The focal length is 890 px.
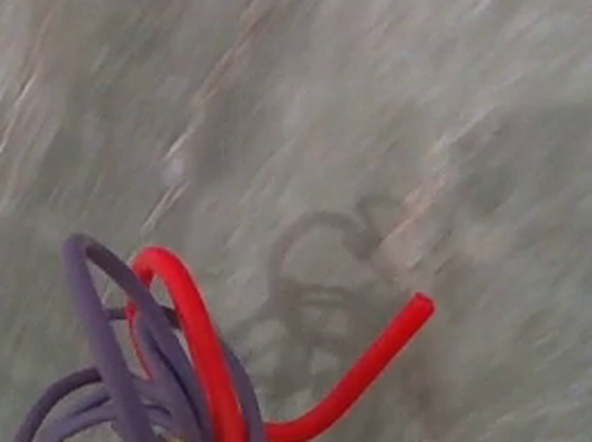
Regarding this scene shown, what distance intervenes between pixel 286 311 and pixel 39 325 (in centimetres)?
4.5

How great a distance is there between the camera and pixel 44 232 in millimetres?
152

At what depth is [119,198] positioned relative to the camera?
148mm

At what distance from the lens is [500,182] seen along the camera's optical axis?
0.133 m

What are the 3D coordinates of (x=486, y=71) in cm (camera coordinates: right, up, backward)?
(2.8, 2.2, -13.2)

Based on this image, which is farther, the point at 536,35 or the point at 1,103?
the point at 1,103

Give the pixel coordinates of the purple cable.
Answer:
(96, 325)

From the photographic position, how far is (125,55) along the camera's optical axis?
0.147 m

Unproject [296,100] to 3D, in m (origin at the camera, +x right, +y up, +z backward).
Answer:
(0.000, 0.019, -0.140)

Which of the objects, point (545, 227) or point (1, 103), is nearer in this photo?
point (545, 227)

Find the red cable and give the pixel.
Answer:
[198, 345]

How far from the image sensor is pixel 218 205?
0.472 feet

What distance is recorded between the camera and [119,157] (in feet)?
0.485

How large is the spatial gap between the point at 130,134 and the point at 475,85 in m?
0.057

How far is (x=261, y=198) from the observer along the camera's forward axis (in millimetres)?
142

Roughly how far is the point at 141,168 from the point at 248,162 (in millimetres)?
19

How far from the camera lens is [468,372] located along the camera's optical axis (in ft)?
0.444
